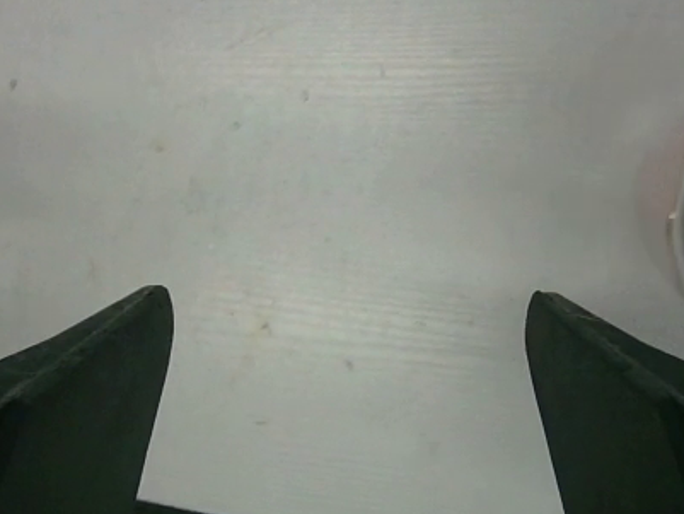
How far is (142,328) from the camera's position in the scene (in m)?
0.128

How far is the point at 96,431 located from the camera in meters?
0.107

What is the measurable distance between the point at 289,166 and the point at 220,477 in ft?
0.550

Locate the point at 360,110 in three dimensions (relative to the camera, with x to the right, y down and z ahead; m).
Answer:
(0.009, -0.069, 0.311)

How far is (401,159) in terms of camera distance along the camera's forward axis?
309mm

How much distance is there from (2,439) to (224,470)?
0.971 feet

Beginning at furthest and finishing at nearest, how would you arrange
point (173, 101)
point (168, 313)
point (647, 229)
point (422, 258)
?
point (173, 101), point (422, 258), point (647, 229), point (168, 313)

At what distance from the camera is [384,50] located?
30.4cm

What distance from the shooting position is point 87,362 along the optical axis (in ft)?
0.337

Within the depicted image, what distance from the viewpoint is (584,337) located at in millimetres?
111

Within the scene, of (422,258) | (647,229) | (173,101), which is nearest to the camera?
(647,229)

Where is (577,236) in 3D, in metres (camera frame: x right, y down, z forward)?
(0.104, -0.009, 0.295)

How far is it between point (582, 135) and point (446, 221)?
0.232 feet

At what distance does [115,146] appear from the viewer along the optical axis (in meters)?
0.347

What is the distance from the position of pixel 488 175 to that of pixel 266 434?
172 mm

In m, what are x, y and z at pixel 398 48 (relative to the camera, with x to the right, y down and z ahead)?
(0.026, -0.095, 0.302)

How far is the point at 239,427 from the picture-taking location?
1.160 feet

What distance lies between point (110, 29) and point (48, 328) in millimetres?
165

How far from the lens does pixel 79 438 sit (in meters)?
0.100

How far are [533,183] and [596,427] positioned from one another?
0.204m

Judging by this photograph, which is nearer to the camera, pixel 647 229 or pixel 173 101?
pixel 647 229

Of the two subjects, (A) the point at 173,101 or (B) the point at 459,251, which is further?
(A) the point at 173,101

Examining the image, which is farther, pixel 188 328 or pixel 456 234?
pixel 188 328
